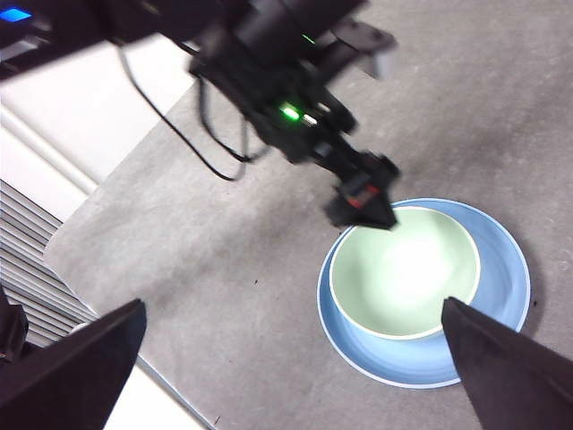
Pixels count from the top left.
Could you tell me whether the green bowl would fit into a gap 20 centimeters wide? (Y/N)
Y
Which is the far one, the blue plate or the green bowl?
The green bowl
